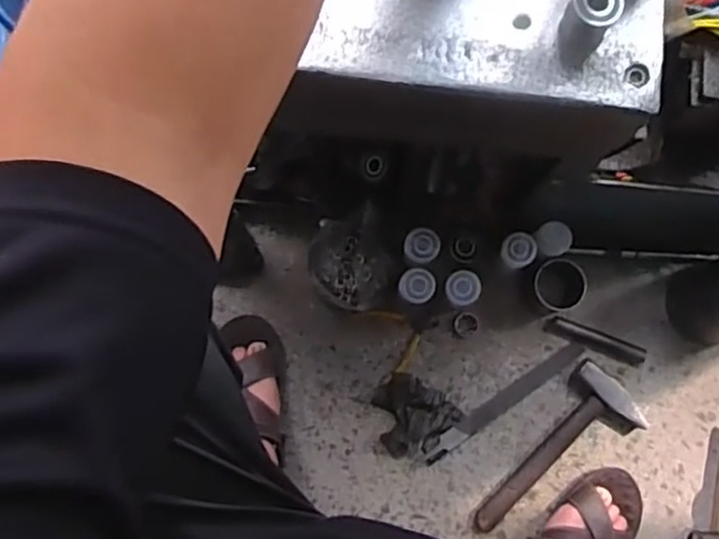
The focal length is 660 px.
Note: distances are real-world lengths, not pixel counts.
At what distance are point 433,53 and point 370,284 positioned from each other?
0.410 meters

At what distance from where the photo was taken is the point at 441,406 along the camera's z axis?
90.4cm

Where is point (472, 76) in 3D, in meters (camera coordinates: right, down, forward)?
(0.091, -0.155, 0.533)

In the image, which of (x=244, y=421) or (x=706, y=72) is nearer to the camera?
(x=244, y=421)

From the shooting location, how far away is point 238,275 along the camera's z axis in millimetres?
922

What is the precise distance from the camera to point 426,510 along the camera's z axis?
890mm

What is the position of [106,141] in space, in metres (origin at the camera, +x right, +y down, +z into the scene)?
(-0.079, -0.040, 0.218)

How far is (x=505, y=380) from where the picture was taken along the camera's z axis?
92.0cm

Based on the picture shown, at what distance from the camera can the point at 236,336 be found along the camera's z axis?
898mm

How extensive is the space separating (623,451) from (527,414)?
147mm

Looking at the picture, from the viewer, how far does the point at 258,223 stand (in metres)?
0.939

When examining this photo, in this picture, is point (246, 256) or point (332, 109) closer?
point (332, 109)

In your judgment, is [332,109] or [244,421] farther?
[332,109]

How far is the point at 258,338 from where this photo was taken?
905 millimetres

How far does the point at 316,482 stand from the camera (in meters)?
0.896

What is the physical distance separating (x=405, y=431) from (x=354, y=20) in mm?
542

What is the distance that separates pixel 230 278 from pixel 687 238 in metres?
0.639

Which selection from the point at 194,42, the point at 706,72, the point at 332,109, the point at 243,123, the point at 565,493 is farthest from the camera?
the point at 565,493

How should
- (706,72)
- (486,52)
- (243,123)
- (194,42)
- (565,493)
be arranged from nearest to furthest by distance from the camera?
(194,42) < (243,123) < (486,52) < (706,72) < (565,493)

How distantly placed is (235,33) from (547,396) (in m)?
0.793

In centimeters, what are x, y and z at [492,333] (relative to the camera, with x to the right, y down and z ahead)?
(19.0, 9.1, 92.9)

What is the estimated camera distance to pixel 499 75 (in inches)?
21.02

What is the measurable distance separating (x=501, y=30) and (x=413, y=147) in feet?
1.052
